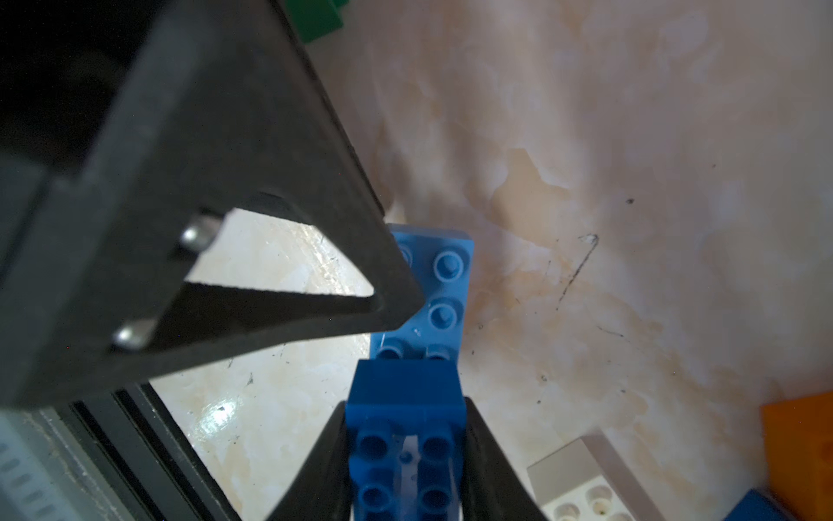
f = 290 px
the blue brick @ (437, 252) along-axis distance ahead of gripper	2.2 cm
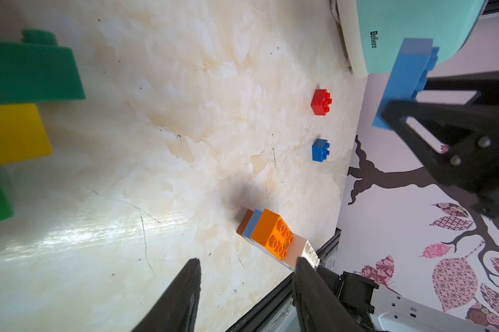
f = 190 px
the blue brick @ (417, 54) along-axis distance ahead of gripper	9.4 cm
